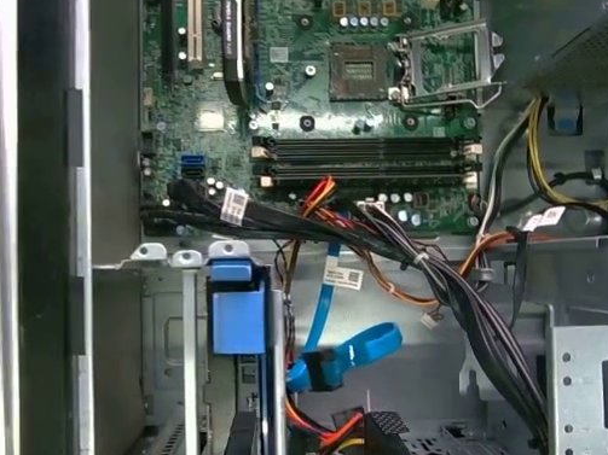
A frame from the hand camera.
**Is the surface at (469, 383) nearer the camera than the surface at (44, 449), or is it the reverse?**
the surface at (44, 449)

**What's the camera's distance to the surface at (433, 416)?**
~35.8 cm

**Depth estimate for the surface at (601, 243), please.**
~22.3 cm

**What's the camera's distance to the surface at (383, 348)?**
~22.3 cm

